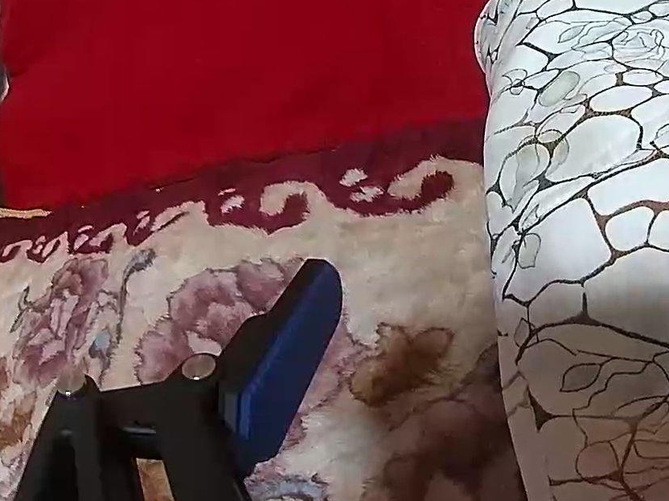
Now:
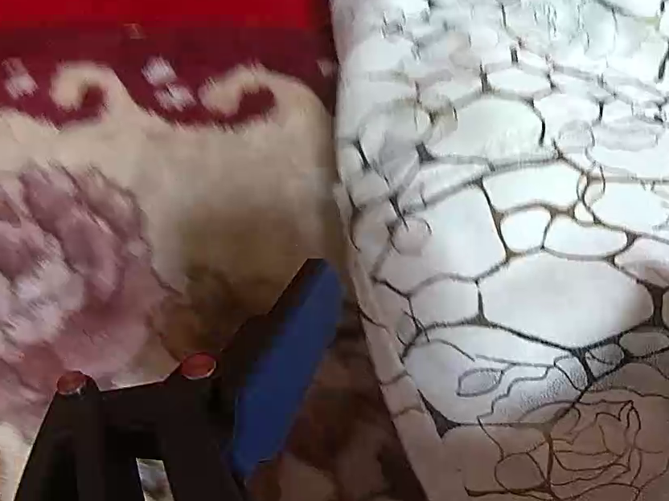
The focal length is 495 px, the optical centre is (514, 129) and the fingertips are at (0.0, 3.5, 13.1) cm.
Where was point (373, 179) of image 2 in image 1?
[505, 212]
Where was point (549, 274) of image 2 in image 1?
[650, 268]
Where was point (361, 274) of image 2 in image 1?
[497, 295]
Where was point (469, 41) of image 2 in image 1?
[578, 78]
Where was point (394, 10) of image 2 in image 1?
[518, 71]
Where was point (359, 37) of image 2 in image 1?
[493, 101]
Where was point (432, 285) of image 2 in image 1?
[544, 291]
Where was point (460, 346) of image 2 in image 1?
[564, 343]
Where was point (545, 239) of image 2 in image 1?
[649, 235]
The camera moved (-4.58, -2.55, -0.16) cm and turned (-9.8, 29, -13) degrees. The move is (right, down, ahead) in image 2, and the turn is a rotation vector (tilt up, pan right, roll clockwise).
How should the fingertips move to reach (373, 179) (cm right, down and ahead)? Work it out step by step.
Match in image 1: (505, 212)
Lens distortion: small
With the camera's turn undone = (505, 212) rotated by (9.8, -29, 13) degrees = (219, 95)
Disparity in x = 219 - 373 = -154 px
Pixels from centre = 219 - 514 = -295 px
Depth = (focal length · move right - pixels from centre · move ahead) / disparity = (495 · (-4.58) - (-295) · (-0.16)) / (-154) = (-2267.1 - 47.2) / (-154) = -2314.3 / (-154) = 15.0 cm
Right of the camera ≈ -4.5 cm
Down from the camera ≈ 1.6 cm
Offset = (right, down, depth) - fingertips = (-4.5, 1.6, 15.0) - (0.0, 3.5, 13.1) = (-4.5, -1.9, 1.9) cm
Between the fingers? no
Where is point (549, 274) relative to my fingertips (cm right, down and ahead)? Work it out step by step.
Match in image 1: (650, 268)
Lens distortion: small
With the camera's turn undone = (650, 268) rotated by (9.8, -29, 13) degrees = (371, 177)
Disparity in x = 371 - 549 = -178 px
Pixels from centre = 371 - 514 = -143 px
Depth = (focal length · move right - pixels from centre · move ahead) / disparity = (495 · (-4.58) - (-143) · (-0.16)) / (-178) = (-2267.1 - 22.88) / (-178) = -2289.98 / (-178) = 12.9 cm
Right of the camera = (x - centre x) · depth / focal length = (549 - 514) · 12.9 / 495 = 0.9 cm
Down from the camera = (y - centre y) · depth / focal length = (274 - 129) · 12.9 / 495 = 3.8 cm
Offset = (right, down, depth) - fingertips = (0.9, 3.8, 12.9) - (0.0, 3.5, 13.1) = (0.9, 0.3, -0.2) cm
Between the fingers? yes
